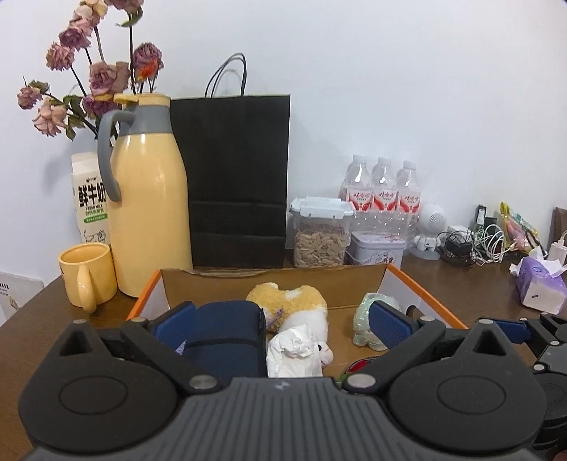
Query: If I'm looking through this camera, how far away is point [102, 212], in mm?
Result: About 434 millimeters.
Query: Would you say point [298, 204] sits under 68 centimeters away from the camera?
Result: Yes.
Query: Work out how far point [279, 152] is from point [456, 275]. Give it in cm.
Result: About 45.3 centimeters.
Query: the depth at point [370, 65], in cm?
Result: About 52.5 centimeters.
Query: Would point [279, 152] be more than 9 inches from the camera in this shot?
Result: Yes.
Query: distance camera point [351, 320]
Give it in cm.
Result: About 35.1 centimeters.
